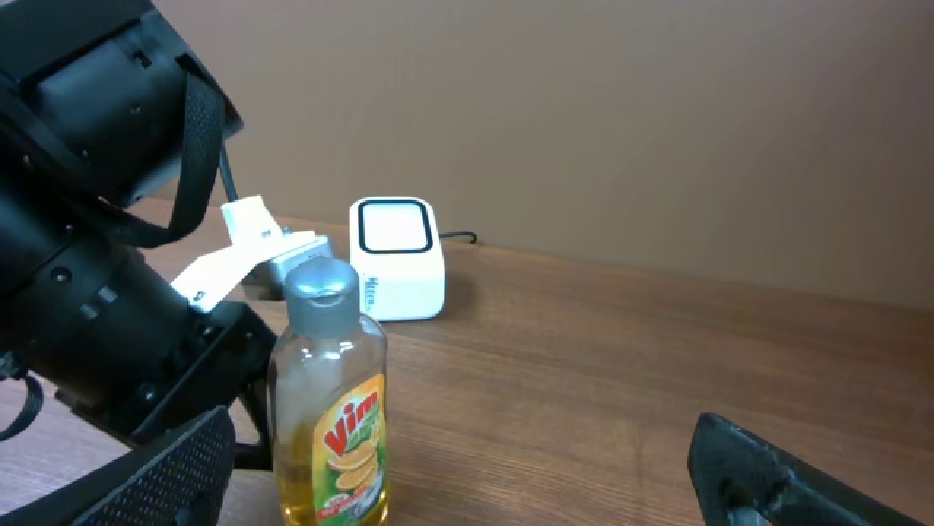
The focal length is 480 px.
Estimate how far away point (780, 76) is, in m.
0.49
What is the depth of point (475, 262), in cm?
59.5
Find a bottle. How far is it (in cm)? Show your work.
Pixel: (329, 351)
Opposite edges: (269, 392), (384, 391)
Size in pixels = √((384 - 269)² + (392 - 391)²) = 115 px
Physical size ≈ 4.9 cm
Distance from the camera = focal length · physical size / size in pixels = 480 · 4.9 / 115 = 20.5 cm
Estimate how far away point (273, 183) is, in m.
0.68
